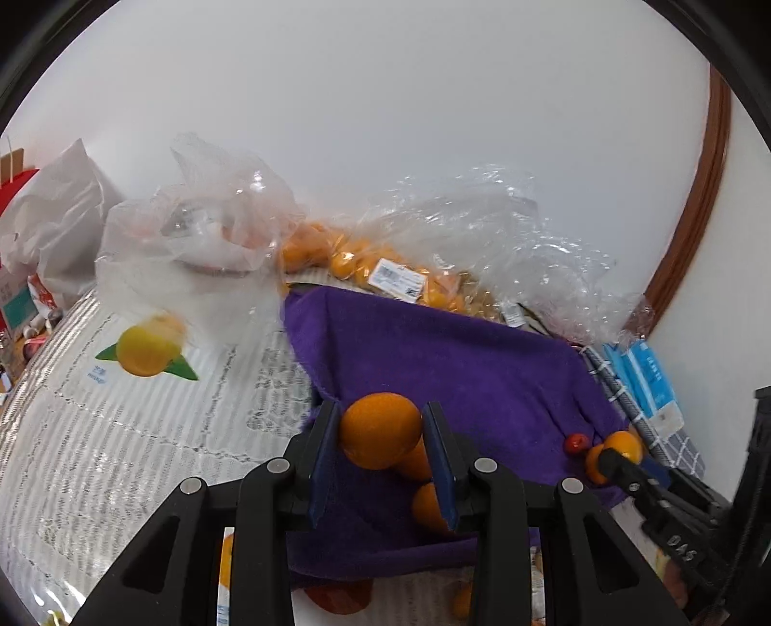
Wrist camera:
With the gripper fingers opening to 50 millimeters, is the orange at (381, 426) too wide to fit between them? Return a boolean.

false

From the camera's point of view, does the orange at (381, 426) need to move closer or farther to get to the purple towel at (515, 390)?

farther

Which horizontal direction in the frame leads the purple towel at (515, 390) to the orange at (381, 426)?

left

the move from the small red fruit at (577, 444) to the purple towel at (515, 390) in camera left/right, up/down, forward/back? Roughly is fine.

44 millimeters left, 45 millimeters up and 61 millimeters forward

